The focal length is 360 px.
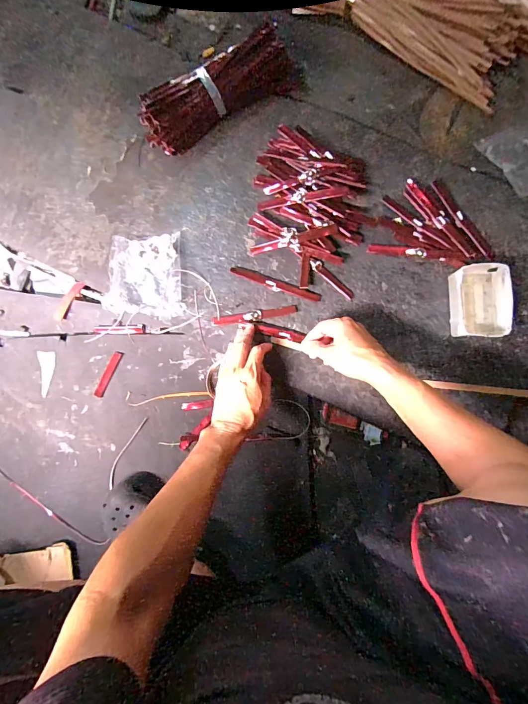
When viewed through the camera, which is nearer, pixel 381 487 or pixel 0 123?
pixel 381 487

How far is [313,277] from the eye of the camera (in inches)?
22.58

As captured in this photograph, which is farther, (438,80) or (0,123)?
(0,123)

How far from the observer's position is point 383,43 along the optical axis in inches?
23.54

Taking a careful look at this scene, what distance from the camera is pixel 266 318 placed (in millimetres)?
575

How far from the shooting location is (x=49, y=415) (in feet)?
1.990

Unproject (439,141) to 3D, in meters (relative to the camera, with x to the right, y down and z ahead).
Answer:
(0.282, -0.338, 0.572)

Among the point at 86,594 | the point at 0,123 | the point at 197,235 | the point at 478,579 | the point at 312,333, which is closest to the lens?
the point at 478,579

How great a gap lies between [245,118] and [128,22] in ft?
1.033

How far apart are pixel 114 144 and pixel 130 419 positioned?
48.7 cm

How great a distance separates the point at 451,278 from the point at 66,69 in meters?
0.770

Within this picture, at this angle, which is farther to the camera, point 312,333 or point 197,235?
point 197,235

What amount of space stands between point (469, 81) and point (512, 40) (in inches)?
3.13

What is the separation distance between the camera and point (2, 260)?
0.662 metres

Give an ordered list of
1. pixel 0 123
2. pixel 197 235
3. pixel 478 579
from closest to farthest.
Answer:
pixel 478 579, pixel 197 235, pixel 0 123

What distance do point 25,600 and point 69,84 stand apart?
79.4 centimetres

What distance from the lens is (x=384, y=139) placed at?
0.575 m

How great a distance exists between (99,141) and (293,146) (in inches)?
13.85

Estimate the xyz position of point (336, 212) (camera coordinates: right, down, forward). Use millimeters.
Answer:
(114, -220, 560)

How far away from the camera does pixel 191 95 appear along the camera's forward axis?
0.563 meters

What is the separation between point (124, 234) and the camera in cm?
61.8

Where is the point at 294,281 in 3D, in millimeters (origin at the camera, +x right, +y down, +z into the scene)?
(50, -115, 577)

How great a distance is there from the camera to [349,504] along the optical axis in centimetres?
57.4
